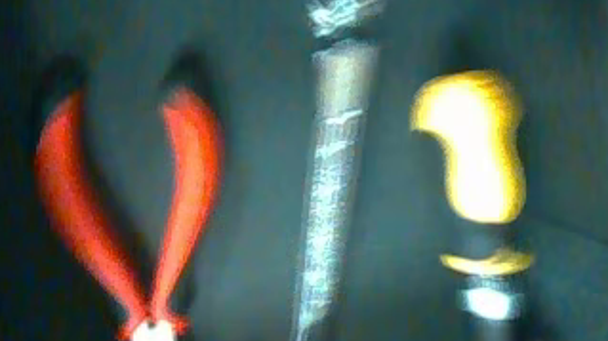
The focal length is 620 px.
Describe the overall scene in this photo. Three items lie in a row on a dark surface, and the image is blurry. On the left is a pair of red-handled pliers, in the middle is a long, shiny, silvery object, and on the right is a tool with a yellow handle.
Which one is farther, camera-wise: the point at (553, 46) or the point at (504, 103)? the point at (504, 103)
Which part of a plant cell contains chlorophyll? The chloroplast
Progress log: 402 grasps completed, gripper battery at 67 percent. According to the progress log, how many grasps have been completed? The log says 402 grasps have been completed.
For this image, determine the depth of the pliers seen at (185, 202). Use cm. 20.8 cm
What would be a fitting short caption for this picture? Hand tools laid out on a dark surface
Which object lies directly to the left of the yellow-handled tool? The long, shiny, silvery object
